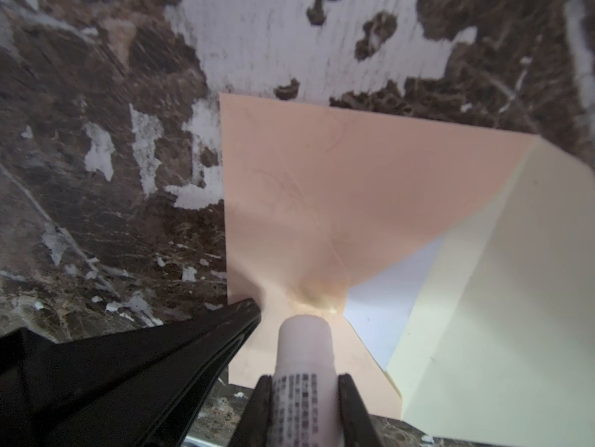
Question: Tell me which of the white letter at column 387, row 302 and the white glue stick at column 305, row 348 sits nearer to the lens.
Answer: the white glue stick

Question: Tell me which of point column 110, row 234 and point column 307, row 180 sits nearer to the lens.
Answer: point column 307, row 180

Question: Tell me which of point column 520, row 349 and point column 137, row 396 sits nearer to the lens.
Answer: point column 137, row 396

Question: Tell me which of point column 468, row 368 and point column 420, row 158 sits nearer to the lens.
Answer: point column 420, row 158

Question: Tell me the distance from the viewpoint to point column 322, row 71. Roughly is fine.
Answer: 9 centimeters

